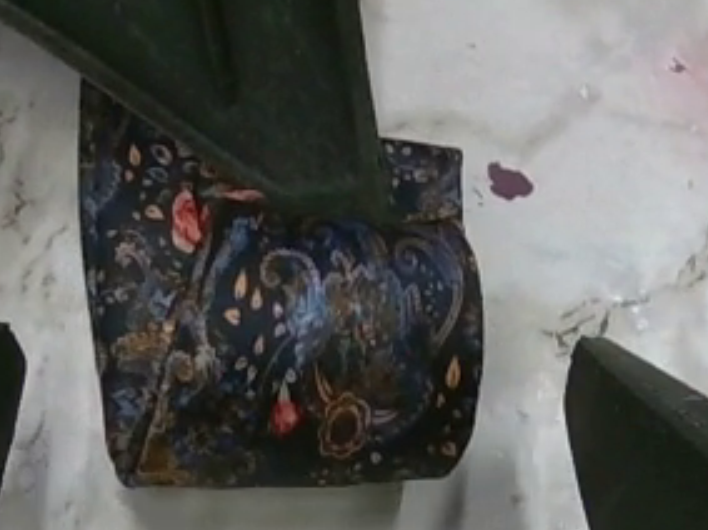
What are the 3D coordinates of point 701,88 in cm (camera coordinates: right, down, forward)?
(7.4, -3.8, 21.1)

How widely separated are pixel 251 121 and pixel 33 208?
0.169 ft

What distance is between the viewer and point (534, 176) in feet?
0.65

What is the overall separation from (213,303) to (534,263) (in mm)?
71

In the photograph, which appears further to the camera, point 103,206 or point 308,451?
point 103,206

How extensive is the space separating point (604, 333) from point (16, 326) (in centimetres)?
10.8

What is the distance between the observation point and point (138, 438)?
14.5 cm

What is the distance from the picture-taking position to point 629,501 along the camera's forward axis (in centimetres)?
11.7

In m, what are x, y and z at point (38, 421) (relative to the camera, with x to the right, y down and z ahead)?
(-0.055, 0.027, 0.168)

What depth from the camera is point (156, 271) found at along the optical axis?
160 mm

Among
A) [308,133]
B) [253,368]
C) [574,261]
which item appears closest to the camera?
[253,368]

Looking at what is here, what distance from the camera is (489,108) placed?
0.20 meters

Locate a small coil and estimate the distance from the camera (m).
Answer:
(283, 351), 0.140 m

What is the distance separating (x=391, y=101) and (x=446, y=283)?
0.216 feet

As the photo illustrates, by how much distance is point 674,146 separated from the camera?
0.20m

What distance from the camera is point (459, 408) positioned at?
0.15 m

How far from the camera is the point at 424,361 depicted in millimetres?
144

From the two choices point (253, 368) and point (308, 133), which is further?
point (308, 133)
